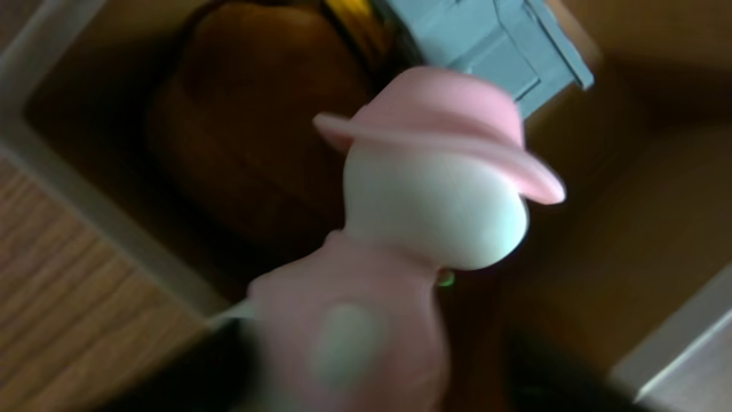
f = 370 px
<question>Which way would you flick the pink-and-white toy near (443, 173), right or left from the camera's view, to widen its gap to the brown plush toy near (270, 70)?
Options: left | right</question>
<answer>right</answer>
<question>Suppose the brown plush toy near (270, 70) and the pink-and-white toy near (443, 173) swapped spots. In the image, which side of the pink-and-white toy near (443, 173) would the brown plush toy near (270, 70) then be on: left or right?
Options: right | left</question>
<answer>right</answer>
